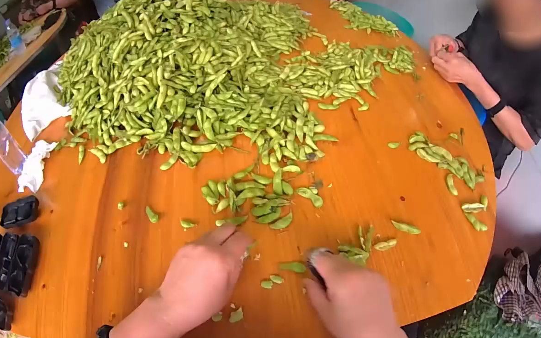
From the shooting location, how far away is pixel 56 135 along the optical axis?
505 mm

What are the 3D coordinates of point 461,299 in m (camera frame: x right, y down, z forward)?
(0.281, 0.190, 0.313)

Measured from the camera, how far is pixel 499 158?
2.250 ft

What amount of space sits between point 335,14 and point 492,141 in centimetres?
62.6

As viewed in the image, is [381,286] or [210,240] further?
[210,240]

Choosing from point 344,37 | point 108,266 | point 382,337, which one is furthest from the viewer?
point 344,37

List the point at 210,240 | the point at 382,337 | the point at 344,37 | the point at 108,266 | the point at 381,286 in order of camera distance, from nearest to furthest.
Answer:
the point at 382,337, the point at 381,286, the point at 210,240, the point at 108,266, the point at 344,37

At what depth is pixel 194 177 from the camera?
1.428ft

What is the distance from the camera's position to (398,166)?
451 millimetres

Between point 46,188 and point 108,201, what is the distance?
170mm

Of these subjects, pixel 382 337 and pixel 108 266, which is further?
pixel 108 266

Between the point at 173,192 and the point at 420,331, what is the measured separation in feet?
3.23

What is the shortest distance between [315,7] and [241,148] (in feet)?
2.16

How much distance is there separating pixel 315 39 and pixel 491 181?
0.55m

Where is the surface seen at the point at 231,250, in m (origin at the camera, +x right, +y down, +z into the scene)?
(-0.041, 0.084, 0.283)

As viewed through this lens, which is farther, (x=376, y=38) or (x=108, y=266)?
(x=376, y=38)

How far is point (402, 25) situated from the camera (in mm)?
1401

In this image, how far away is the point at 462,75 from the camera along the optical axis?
0.56m

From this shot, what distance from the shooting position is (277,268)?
35.3cm

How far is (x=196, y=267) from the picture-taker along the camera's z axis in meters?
0.27

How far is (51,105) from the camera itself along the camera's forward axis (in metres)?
0.50

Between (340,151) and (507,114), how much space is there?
53.3cm

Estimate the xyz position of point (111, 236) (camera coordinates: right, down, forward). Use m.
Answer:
(-0.246, 0.099, 0.376)
